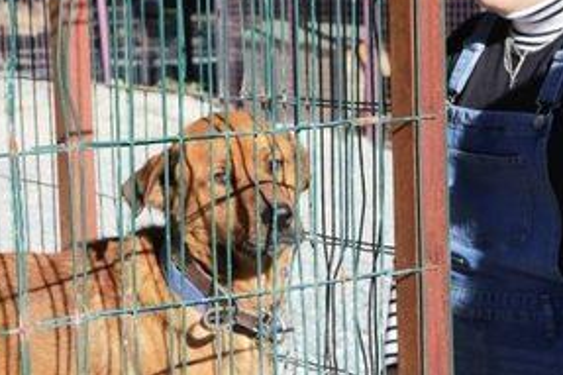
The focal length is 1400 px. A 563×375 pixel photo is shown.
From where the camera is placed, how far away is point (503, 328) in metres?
2.62

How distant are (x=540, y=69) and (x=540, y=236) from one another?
12.0 inches

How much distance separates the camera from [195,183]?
11.2 ft

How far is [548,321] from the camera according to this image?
255 centimetres

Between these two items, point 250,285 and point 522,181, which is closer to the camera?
point 522,181

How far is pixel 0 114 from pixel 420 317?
723 centimetres

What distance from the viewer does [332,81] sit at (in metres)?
3.05

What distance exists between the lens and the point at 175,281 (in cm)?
324

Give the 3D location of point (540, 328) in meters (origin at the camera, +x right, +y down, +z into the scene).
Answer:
(0.47, 0.26, 2.56)

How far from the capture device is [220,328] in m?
3.07

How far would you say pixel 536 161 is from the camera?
8.21 feet

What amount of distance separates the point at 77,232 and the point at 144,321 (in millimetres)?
920

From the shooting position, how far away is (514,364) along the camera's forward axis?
2.61 metres

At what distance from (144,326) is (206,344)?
6.3 inches

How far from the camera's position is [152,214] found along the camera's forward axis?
456cm

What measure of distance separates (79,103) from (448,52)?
105cm

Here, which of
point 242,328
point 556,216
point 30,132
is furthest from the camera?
point 30,132

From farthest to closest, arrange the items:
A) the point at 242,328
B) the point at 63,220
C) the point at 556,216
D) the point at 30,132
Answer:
the point at 30,132 > the point at 63,220 > the point at 242,328 > the point at 556,216

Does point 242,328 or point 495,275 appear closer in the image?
point 495,275

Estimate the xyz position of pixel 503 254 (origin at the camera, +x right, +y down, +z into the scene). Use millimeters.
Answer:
(411, 124, 2586)

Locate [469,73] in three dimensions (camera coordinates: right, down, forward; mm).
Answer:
(367, -222, 2711)

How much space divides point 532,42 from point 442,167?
0.30 meters
